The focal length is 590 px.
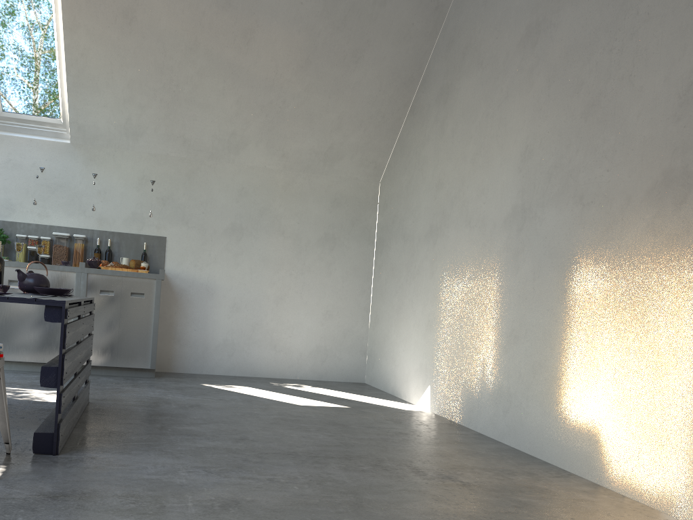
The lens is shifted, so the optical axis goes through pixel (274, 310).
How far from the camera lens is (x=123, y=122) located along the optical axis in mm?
6100

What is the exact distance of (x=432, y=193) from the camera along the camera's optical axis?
5569 mm

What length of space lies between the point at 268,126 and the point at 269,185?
678mm

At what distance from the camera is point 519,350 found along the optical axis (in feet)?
13.5

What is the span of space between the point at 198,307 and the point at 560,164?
12.9ft

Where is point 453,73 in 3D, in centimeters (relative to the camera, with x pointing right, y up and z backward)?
(164, 213, -533)

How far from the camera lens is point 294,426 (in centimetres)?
422

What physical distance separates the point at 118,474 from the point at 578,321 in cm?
277

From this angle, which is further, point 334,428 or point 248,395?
point 248,395

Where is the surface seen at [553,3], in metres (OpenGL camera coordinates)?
(1.91, 2.07, -4.00)

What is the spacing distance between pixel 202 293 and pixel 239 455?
11.3 feet

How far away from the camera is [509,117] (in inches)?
174

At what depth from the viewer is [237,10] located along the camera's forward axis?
5.35 metres

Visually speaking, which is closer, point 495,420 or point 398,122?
point 495,420

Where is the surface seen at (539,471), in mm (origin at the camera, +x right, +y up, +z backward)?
(1565, -952, -3501)

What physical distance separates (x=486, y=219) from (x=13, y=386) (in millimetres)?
4065

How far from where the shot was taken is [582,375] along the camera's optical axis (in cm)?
350

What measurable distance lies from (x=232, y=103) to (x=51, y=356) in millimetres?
3118

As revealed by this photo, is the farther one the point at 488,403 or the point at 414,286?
the point at 414,286

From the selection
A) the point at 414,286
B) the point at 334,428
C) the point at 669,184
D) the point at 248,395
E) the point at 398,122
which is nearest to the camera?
the point at 669,184

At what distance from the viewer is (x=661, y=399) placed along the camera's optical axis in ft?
9.68

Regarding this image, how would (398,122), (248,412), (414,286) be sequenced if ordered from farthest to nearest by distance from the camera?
1. (398,122)
2. (414,286)
3. (248,412)

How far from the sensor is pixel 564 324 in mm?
3681
